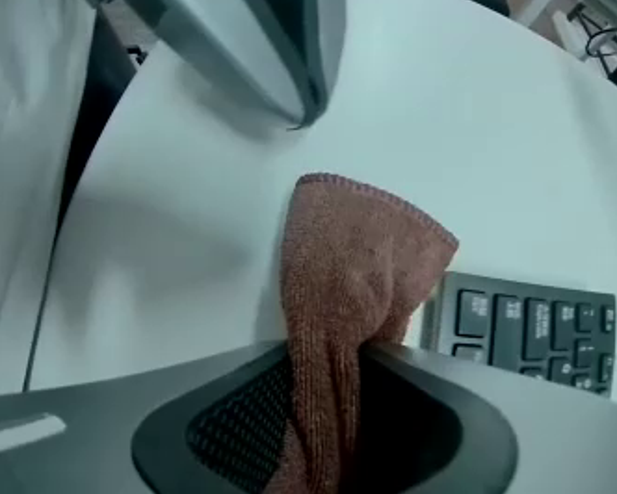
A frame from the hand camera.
Straight-line distance, the brown cloth at (352, 275) to the keyboard at (528, 335): 9.2 centimeters.
The real-world distance between the spot at (339, 238) and the spot at (248, 25) is approximately 8.2 centimeters.
The vector from the spot at (188, 99) to the spot at (463, 433) has a length of 17.5 centimeters.
